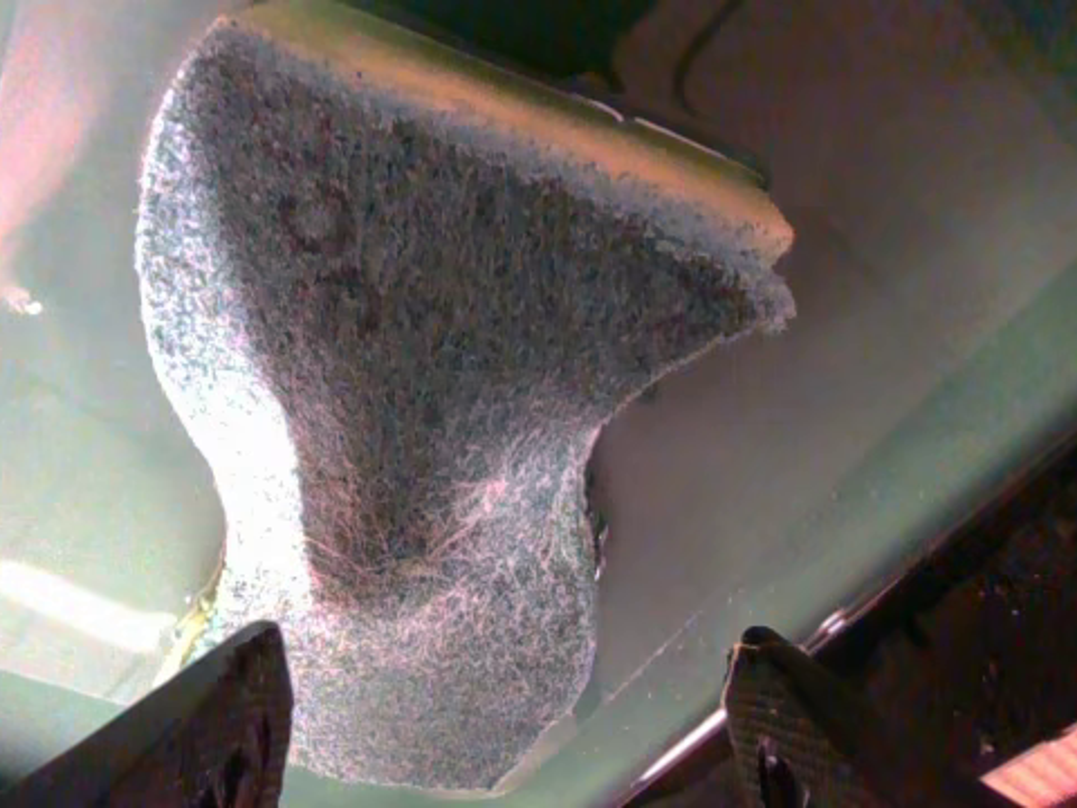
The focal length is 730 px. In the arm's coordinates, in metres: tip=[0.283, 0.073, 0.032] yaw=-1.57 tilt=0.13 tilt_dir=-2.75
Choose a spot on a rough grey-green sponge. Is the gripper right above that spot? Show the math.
Rough grey-green sponge: at (427, 290)
Spot straight below the gripper: (499, 586)
Error right in the image ~ -0.007 m
Error up in the image ~ 0.050 m
Image right, in the arm's axes = (cos(yaw), sin(yaw)) = (cos(-1.57), sin(-1.57)) = (0.001, -1.000)
Image up, in the arm's axes = (-sin(yaw), cos(yaw)) = (1.000, 0.001)
Move = error right * image right + error up * image up = -0.007 * (0.001, -1.000) + 0.050 * (1.000, 0.001) = (0.050, 0.007) m
Goal = tip + move = (0.283, 0.073) + (0.050, 0.007) = (0.333, 0.080) m
Length of the move = sqrt(0.050**2 + 0.007**2) = 0.050 m
Lined up (within 0.02 m)? 0.050 >= 0.02, so no
